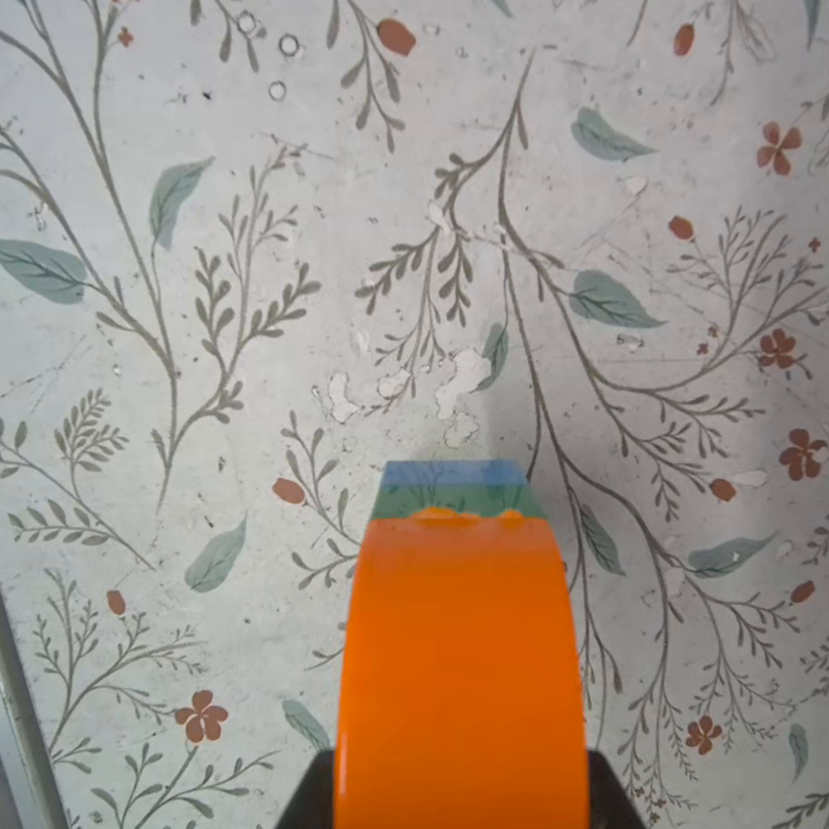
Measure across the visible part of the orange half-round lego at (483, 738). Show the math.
True size ≈ 3.1 cm
Edges: (338, 738), (584, 738)
Size in pixels = 584 - 338 = 246 px
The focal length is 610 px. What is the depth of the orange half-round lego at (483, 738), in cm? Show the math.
Distance = focal length · true size / size in pixels = 610 · 3.1 / 246 = 7.7 cm
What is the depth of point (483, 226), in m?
0.190
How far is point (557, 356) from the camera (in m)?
0.200
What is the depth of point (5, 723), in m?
0.218
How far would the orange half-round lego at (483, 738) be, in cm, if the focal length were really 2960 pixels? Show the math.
Distance = focal length · true size / size in pixels = 2960 · 3.1 / 246 = 37.3 cm
